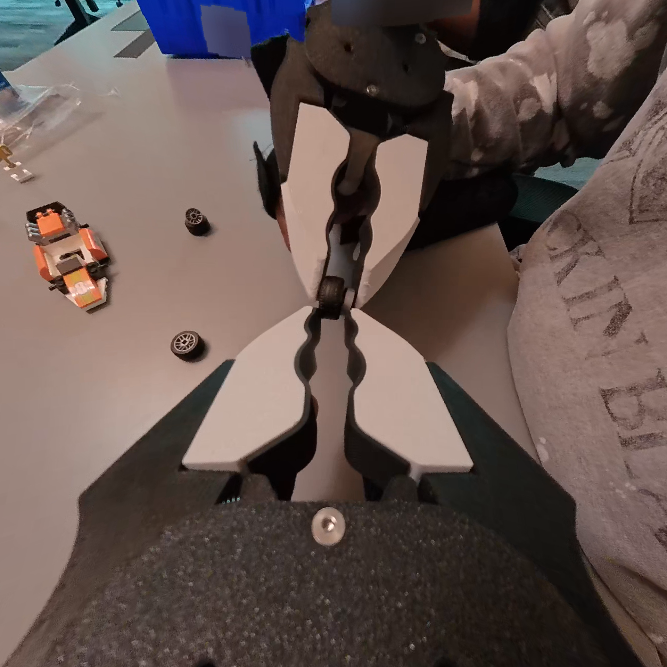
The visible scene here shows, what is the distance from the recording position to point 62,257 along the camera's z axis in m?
0.24

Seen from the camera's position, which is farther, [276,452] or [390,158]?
[390,158]

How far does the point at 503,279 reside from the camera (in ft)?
0.79

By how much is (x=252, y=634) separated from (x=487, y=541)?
39mm

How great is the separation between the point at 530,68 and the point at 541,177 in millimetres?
193

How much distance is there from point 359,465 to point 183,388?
0.535 ft

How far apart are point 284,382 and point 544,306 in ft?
0.60

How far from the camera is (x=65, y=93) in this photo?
40.1 centimetres

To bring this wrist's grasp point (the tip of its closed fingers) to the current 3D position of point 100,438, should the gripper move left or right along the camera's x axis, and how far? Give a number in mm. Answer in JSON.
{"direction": "left", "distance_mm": 146}

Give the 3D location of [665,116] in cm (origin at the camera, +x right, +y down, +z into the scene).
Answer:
(17.2, -11.2, 14.5)

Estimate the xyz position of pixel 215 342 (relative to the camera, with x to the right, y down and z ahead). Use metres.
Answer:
(-0.089, 0.006, 0.212)

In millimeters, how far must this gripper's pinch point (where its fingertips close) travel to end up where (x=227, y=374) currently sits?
68

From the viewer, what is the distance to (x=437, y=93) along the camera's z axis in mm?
143

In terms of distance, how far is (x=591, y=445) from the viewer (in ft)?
0.46

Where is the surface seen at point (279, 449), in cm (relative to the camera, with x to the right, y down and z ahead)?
(-1.3, 2.7, 6.6)

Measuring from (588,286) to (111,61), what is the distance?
2.697 ft

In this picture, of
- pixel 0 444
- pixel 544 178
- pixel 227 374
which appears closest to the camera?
pixel 227 374

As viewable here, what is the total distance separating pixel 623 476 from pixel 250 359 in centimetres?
17.1

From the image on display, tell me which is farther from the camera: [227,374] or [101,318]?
[101,318]

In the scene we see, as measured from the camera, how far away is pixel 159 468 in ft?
0.20

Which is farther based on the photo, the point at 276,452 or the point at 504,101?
the point at 504,101

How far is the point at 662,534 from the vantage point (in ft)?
0.37

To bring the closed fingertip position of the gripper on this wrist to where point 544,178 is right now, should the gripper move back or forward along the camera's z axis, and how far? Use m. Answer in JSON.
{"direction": "forward", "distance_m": 0.232}

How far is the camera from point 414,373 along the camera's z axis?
9.0 centimetres

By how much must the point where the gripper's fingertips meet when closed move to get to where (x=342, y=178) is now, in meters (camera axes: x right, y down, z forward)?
(0.006, -0.072, 0.002)

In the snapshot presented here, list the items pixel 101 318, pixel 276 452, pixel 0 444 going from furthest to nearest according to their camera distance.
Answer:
pixel 101 318
pixel 0 444
pixel 276 452

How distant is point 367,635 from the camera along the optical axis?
0.04 m
